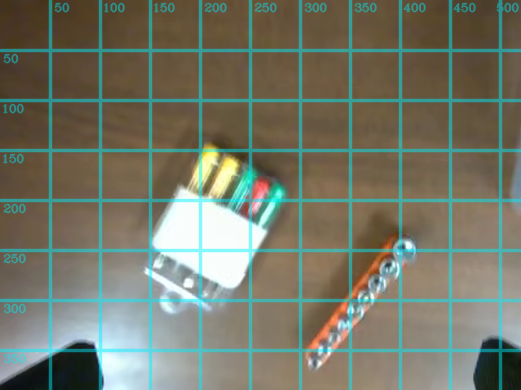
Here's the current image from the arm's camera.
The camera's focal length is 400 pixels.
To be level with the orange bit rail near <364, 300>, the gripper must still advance 164 millimeters.
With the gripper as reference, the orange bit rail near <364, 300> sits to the right.
